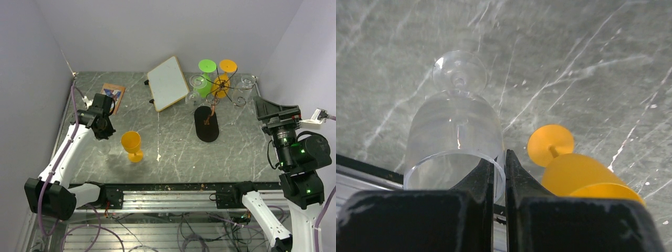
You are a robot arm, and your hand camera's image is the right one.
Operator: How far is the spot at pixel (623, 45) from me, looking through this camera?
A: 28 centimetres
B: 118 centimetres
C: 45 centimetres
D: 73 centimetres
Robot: A
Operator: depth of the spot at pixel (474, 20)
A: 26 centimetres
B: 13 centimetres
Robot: A
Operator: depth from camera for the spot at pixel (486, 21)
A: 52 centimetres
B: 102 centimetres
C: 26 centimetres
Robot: C
